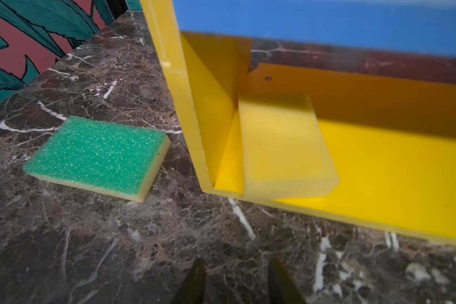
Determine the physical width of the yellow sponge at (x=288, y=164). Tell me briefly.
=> Around 7.0 centimeters across.
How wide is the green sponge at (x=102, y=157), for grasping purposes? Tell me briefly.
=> Close to 7.2 centimeters.
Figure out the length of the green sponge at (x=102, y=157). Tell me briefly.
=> Around 11.6 centimeters, longest side.
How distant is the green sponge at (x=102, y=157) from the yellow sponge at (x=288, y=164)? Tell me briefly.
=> I get 17.2 centimeters.
